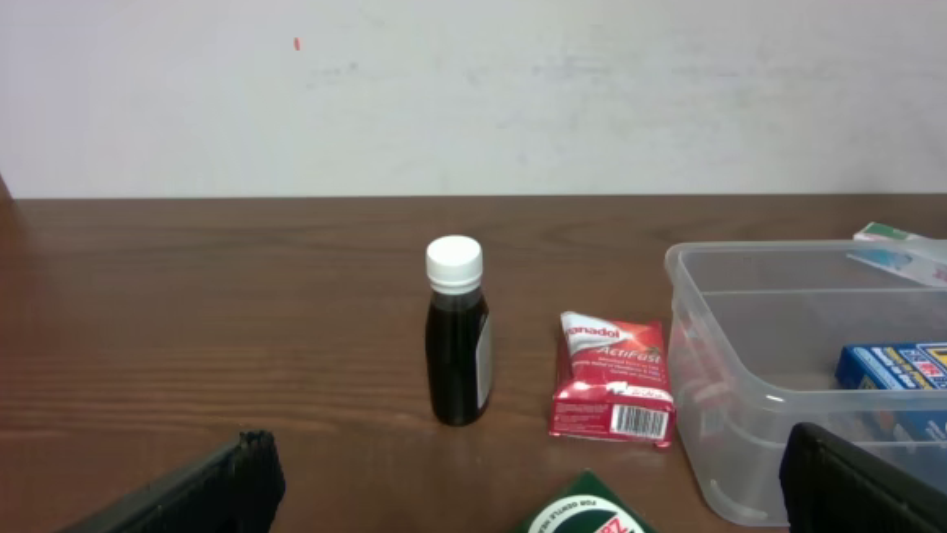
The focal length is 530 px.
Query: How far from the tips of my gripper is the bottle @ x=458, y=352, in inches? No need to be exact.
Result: Roughly 8 inches
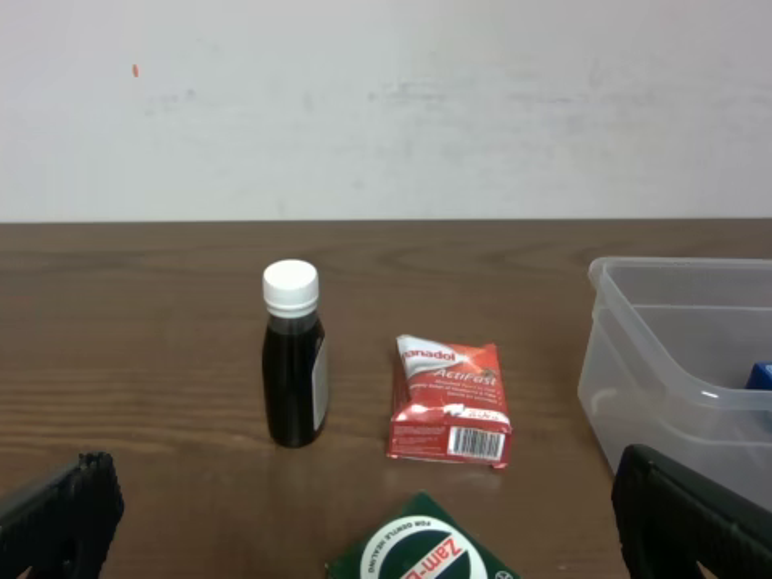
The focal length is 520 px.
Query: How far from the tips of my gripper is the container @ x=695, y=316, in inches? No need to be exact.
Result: Roughly 12 inches
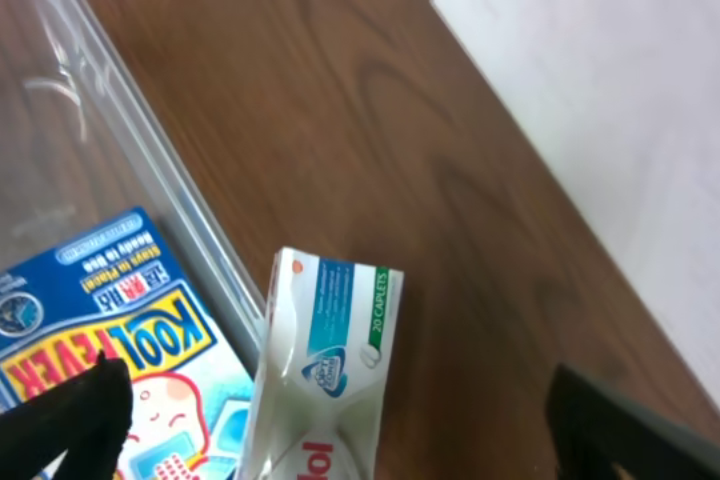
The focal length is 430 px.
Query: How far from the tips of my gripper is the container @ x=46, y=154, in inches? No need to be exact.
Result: Roughly 10 inches
